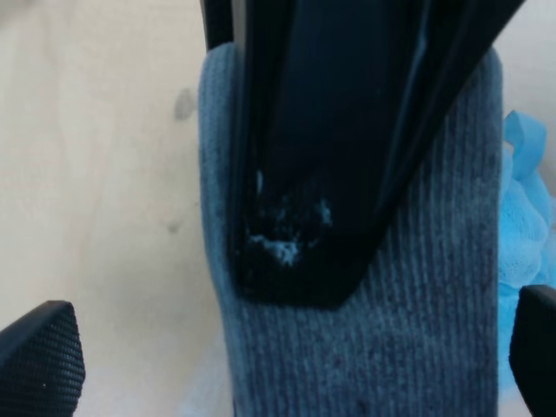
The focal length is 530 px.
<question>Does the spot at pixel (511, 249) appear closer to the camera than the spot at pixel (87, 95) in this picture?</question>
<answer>yes</answer>
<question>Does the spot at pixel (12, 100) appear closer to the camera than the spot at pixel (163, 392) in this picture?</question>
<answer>no</answer>
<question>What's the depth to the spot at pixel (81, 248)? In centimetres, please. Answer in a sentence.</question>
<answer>I'd estimate 40.6 cm.</answer>
